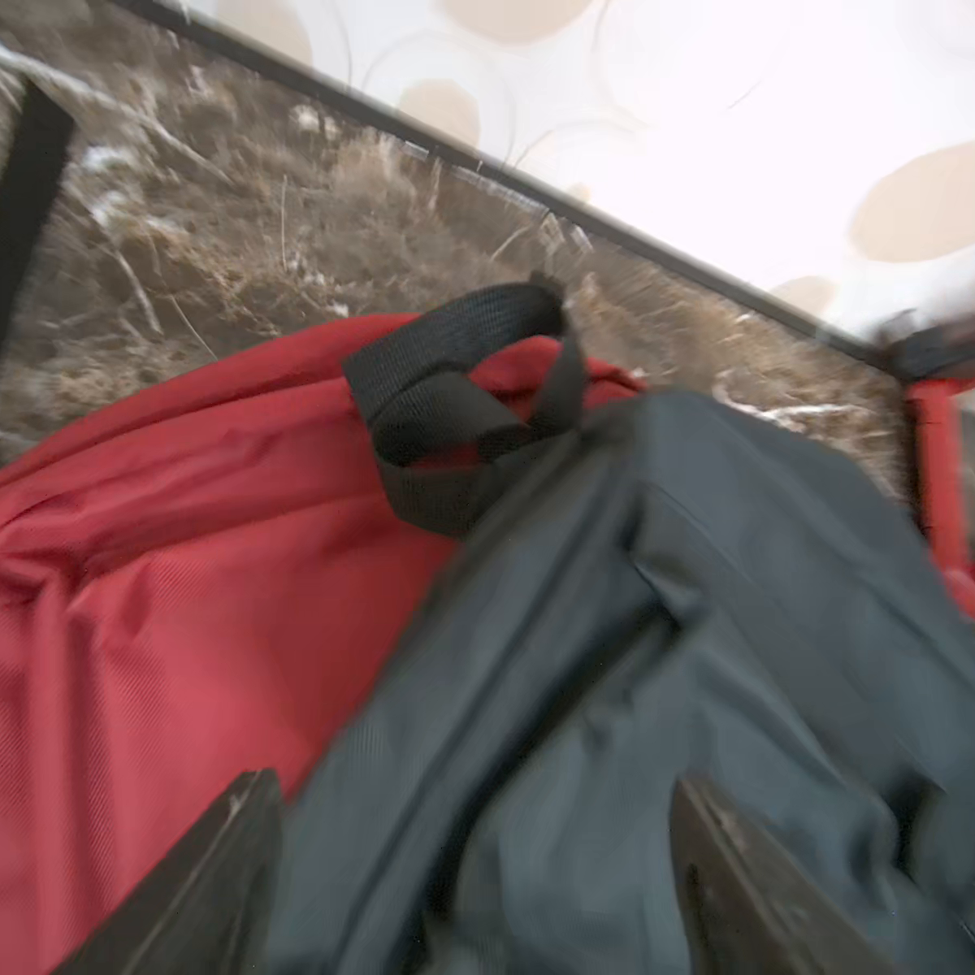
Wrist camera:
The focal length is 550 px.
Prompt: the black strap at (426, 411) how wide
(Unit: inches) A rough figure will do.
Response: Around 3 in.

